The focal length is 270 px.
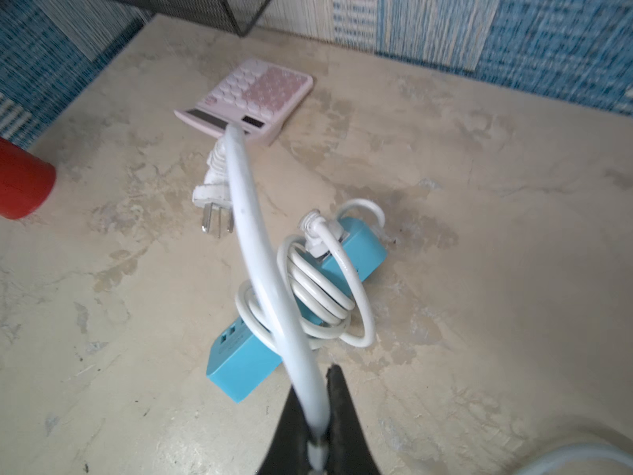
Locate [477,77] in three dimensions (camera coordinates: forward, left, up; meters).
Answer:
(0.329, -0.199, 0.184)

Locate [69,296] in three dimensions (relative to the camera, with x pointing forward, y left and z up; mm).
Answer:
(318, 294, -65)

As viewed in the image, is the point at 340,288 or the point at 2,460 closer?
the point at 340,288

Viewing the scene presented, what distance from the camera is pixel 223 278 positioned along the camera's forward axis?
28.5 cm

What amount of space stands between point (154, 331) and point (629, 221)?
451 millimetres

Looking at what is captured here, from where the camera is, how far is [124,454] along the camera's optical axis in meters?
0.244

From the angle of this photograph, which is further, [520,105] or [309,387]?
[520,105]

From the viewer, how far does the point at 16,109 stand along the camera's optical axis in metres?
0.468

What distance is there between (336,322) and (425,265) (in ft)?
0.339

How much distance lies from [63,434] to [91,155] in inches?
13.38

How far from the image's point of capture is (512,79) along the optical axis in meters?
0.309

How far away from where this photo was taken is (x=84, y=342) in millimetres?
292

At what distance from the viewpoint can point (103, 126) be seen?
423 millimetres

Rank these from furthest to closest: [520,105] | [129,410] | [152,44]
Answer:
1. [152,44]
2. [520,105]
3. [129,410]

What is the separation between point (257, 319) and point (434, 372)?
0.149 m

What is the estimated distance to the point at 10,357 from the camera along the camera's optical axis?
0.999 ft

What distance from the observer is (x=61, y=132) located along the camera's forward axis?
440 mm

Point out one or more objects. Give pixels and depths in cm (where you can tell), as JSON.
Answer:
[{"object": "blue power strip", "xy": [243, 369], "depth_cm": 19.3}, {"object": "white cord", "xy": [322, 293]}]
